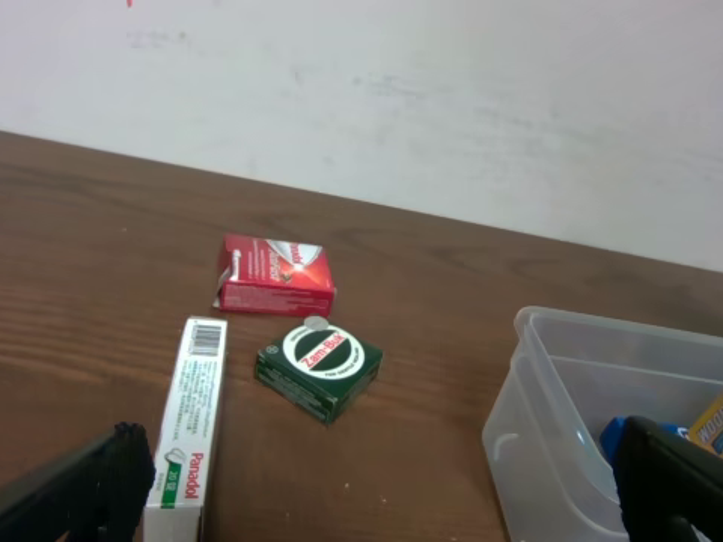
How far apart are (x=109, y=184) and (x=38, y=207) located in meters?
0.078

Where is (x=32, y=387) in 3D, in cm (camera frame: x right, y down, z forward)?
(-19.3, 6.8, 28.7)

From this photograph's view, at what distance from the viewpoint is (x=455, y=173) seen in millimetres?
605

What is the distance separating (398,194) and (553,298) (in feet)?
0.737

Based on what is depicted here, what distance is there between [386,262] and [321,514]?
284 mm

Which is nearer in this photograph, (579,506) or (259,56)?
(579,506)

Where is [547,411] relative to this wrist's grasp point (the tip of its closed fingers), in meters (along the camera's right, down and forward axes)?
(0.094, 0.038, 0.152)

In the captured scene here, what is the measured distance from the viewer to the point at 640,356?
0.309 m

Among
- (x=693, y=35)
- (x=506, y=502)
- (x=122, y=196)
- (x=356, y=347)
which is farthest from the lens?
(x=693, y=35)

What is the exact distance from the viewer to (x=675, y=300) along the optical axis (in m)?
0.592

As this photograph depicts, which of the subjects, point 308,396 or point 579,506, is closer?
point 579,506

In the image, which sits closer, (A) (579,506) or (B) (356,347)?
(A) (579,506)

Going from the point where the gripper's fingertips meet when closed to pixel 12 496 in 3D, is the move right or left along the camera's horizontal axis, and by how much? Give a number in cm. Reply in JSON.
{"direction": "left", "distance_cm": 4.7}

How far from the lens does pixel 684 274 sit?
66.8cm

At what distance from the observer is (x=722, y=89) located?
22.13 inches

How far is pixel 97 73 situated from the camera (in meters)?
0.531

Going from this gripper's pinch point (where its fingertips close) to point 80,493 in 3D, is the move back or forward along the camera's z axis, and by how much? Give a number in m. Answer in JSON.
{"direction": "back", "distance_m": 0.020}

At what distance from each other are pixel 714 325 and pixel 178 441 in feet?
1.966

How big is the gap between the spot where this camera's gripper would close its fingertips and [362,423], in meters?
0.236

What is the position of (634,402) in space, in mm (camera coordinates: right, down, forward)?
(188, 91, 330)

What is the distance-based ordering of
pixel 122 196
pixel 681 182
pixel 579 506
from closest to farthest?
pixel 579 506 < pixel 122 196 < pixel 681 182

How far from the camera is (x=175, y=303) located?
380 mm

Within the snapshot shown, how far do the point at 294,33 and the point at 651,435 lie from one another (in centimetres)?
53.1

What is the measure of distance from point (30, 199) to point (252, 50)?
10.37 inches

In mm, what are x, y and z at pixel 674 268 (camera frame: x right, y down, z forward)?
(440, -3, 675)

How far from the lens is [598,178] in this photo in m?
0.615

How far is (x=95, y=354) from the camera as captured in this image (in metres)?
0.319
